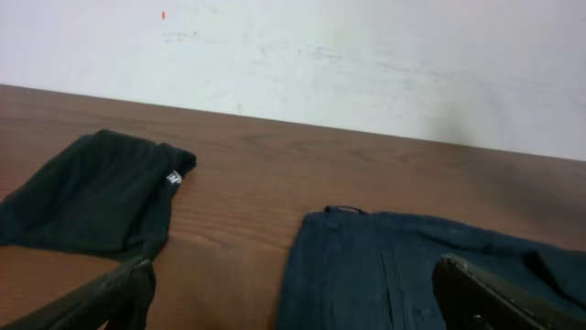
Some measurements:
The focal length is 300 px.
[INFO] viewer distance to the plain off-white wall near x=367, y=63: 54.5 cm
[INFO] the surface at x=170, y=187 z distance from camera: 35.8 cm
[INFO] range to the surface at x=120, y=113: 52.2 cm
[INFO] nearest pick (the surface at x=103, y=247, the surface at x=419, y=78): the surface at x=103, y=247
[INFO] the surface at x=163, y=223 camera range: 31.3 cm
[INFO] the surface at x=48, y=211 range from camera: 29.0 cm
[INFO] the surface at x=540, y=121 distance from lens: 62.2 cm
